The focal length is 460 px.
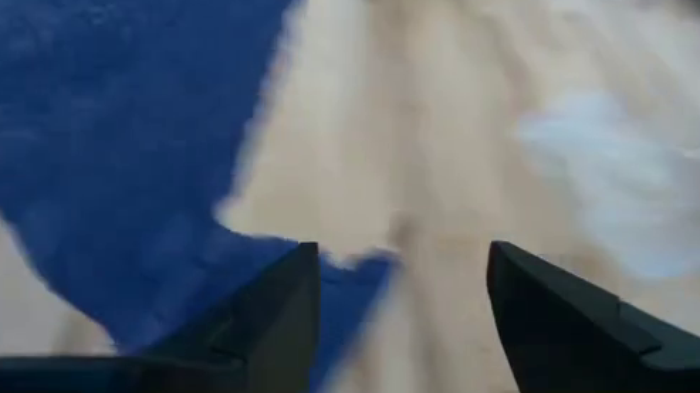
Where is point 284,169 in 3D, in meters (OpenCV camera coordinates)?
(-0.044, -0.019, 0.317)

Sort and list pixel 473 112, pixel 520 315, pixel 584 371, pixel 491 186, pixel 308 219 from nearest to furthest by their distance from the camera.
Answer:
1. pixel 584 371
2. pixel 520 315
3. pixel 308 219
4. pixel 491 186
5. pixel 473 112

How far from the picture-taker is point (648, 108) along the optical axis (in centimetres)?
41.1

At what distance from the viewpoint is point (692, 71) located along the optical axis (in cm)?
45.9

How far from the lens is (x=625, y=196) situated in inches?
13.21

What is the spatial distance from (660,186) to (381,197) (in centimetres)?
22.3

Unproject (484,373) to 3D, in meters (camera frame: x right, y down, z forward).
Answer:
(0.072, 0.095, 0.244)

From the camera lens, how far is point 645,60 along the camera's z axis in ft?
1.515

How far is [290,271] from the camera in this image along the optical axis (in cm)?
8.7

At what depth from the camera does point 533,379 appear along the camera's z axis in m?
0.085

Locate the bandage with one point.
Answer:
[98,92]

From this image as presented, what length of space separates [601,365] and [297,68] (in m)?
0.357

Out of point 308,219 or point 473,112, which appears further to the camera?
point 473,112

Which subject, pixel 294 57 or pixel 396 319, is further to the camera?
pixel 294 57

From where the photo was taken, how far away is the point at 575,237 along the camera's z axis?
1.009 ft

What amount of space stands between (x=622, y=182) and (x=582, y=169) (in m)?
0.031

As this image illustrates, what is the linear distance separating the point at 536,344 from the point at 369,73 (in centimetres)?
34.0

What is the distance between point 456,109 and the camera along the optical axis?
37.7 centimetres
